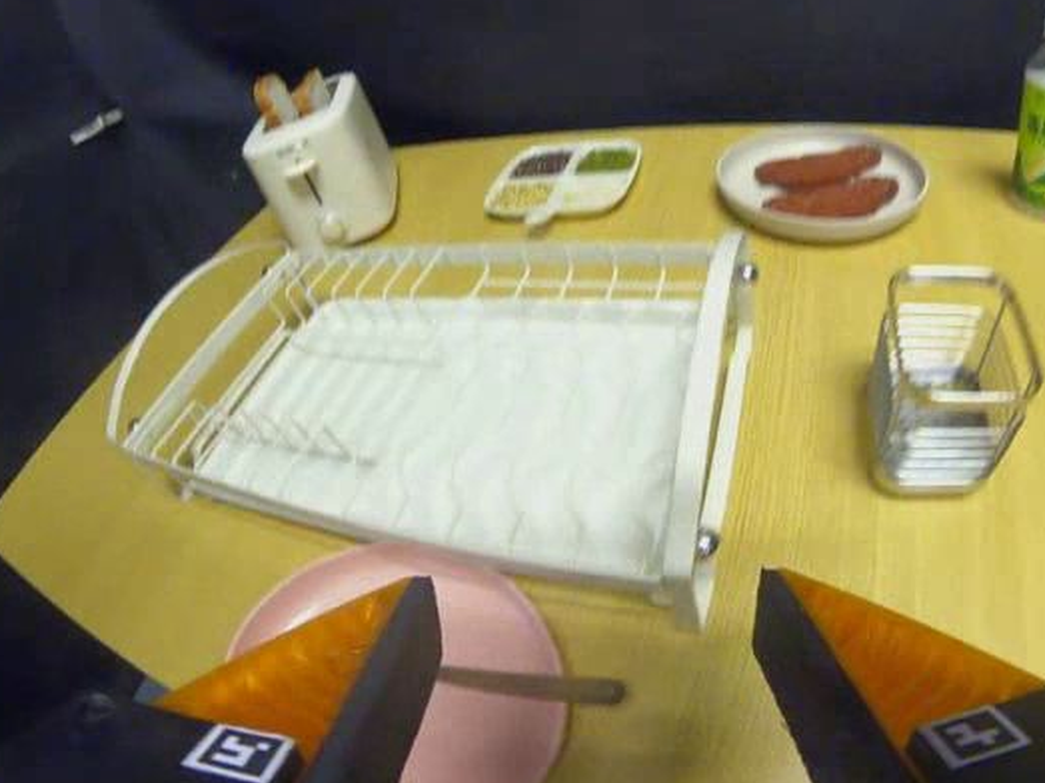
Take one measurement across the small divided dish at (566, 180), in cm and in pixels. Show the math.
Actual size ≈ 16.3 cm
Opposite edges: (488, 189), (636, 177)
Size in pixels = √((636 - 488)² + (189 - 177)²) = 148 px
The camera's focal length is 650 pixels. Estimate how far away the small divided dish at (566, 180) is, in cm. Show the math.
Distance from the camera = focal length × actual size / size in pixels = 650 × 16.3 / 148 = 71.6 cm
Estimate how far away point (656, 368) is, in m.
0.43
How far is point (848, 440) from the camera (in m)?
0.36
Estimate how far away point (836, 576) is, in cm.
29.0
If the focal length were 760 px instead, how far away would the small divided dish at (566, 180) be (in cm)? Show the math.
Distance from the camera = focal length × actual size / size in pixels = 760 × 16.3 / 148 = 83.7 cm
